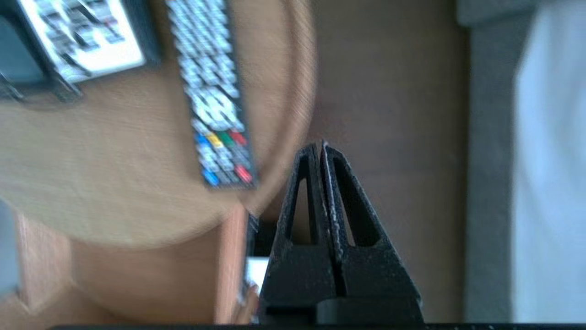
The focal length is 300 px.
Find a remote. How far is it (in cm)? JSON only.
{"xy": [198, 16], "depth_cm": 24.8}
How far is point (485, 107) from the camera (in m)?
0.62
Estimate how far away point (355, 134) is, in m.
0.84
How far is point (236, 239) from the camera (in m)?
0.34
